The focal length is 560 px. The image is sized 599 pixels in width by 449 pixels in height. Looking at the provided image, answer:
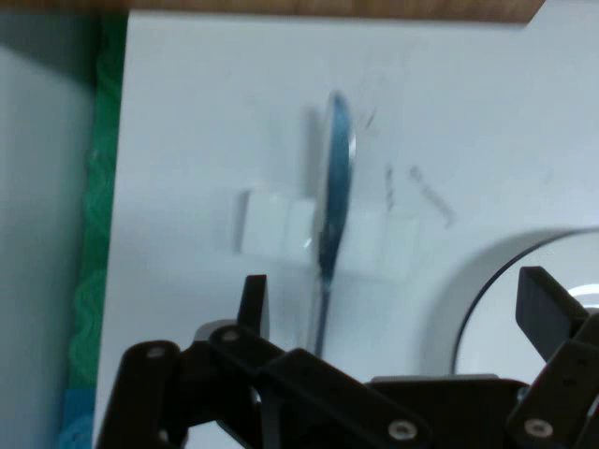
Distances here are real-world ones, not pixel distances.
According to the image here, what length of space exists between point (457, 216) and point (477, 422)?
0.836 feet

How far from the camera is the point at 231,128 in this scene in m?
0.36

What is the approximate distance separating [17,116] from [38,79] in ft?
0.16

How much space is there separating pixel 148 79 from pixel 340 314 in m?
0.20

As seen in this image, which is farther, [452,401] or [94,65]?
[94,65]

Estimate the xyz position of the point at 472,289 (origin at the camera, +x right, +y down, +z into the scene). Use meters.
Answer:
(0.104, 0.040, 0.343)

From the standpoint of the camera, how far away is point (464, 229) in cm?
34.5

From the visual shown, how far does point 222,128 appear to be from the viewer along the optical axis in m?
0.36

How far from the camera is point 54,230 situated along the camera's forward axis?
0.57 metres

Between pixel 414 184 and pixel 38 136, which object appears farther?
pixel 38 136

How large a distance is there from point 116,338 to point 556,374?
1.015 ft

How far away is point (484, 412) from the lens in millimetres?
106

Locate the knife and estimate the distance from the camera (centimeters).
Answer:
[334,192], 33.6 centimeters

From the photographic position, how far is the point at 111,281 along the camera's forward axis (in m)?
0.37

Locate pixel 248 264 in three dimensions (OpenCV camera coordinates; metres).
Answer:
(-0.033, 0.026, 0.358)

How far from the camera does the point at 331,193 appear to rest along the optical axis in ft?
1.10

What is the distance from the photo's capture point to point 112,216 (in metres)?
0.37

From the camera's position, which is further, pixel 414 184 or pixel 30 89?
pixel 30 89
